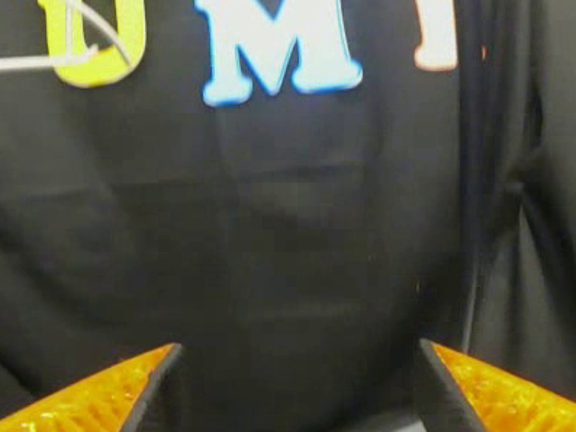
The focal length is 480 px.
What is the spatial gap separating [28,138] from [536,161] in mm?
1210

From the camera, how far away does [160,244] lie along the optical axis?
107.3 cm

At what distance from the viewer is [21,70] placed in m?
0.975

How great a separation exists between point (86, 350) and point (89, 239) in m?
0.360

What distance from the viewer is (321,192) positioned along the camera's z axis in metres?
1.032

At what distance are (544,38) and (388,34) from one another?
361 millimetres

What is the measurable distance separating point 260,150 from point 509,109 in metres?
0.590

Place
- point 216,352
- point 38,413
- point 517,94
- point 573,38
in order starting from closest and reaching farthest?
point 38,413 < point 573,38 < point 517,94 < point 216,352

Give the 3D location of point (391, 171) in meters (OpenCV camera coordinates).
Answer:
(0.232, -0.110, 1.025)

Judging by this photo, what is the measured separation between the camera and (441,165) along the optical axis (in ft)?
3.351

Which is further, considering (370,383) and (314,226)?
(370,383)

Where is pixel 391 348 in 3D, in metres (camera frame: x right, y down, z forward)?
(0.274, 0.415, 1.200)

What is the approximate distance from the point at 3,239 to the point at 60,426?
3.854ft

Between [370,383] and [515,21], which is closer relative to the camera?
[515,21]

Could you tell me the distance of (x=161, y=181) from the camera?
1047 millimetres

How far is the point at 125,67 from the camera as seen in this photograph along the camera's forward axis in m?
0.997

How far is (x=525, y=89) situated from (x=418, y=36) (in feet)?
0.931

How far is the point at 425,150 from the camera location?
1010 mm

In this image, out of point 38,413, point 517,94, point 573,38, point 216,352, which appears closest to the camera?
point 38,413

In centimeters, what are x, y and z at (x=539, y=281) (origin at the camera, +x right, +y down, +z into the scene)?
(63.4, 21.0, 105.8)

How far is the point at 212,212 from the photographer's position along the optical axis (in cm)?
106.1

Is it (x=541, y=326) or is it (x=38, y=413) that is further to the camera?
(x=541, y=326)

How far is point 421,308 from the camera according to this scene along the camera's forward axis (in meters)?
1.166
